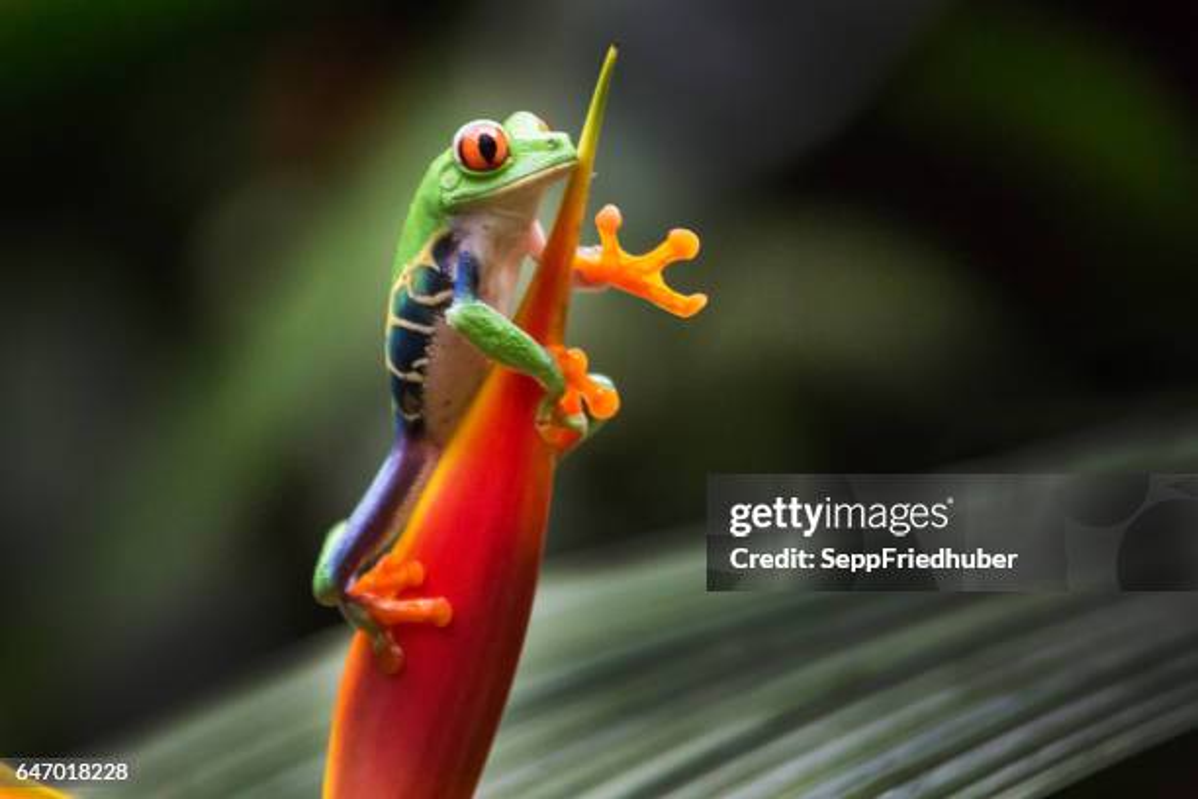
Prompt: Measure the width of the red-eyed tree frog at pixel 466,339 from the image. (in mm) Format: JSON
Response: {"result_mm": 26}

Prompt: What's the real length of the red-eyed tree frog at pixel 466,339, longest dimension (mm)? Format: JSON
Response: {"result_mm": 56}

